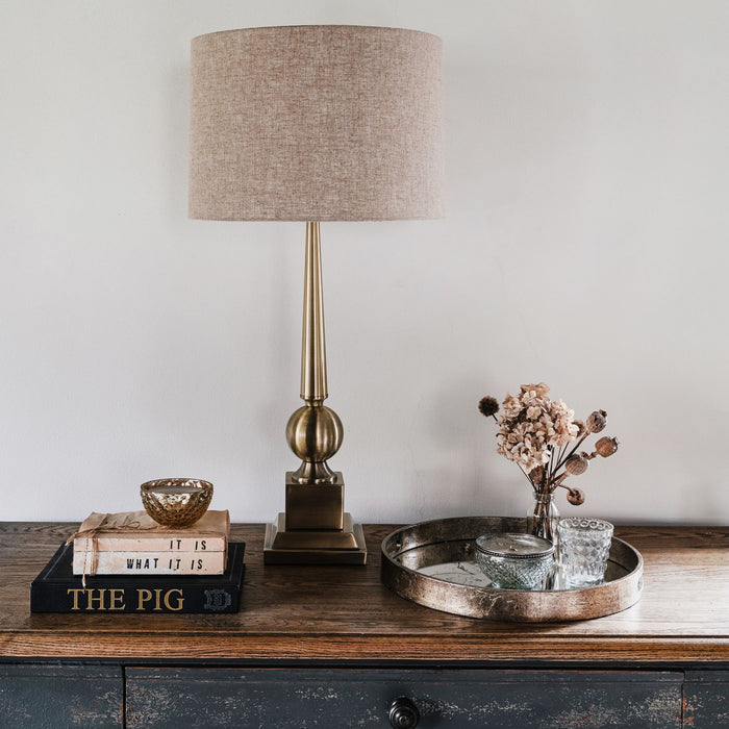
<question>Distance of the round metal tray at (471, 592) from the lens?
A: 9 feet
B: 6 feet</question>
<answer>B</answer>
<question>Distance of the black book at (136, 589) from the lens?
A: 11 feet
B: 6 feet</question>
<answer>B</answer>
<question>Distance of the table lamp at (315, 171) from the lens?
A: 6 feet
B: 23 feet
C: 12 feet
D: 47 feet</question>
<answer>A</answer>
<question>Distance of the cream book at (151, 534) from the lens?
A: 13 feet
B: 6 feet</question>
<answer>B</answer>
<question>Distance of the point at (592, 140) from the lens?
A: 4 feet
B: 7 feet</question>
<answer>B</answer>
<question>Distance of the dried flower bouquet at (546, 440) from the lens?
A: 25 feet
B: 13 feet
C: 7 feet</question>
<answer>C</answer>
<question>Please determine how far apart the table lamp at (315, 171) and the black book at (136, 589) are.
A: 4 feet
B: 2 feet</question>
<answer>B</answer>
<question>Work out how far the point at (536, 202) is from the camera's viewpoint.
A: 7 feet
B: 13 feet</question>
<answer>A</answer>
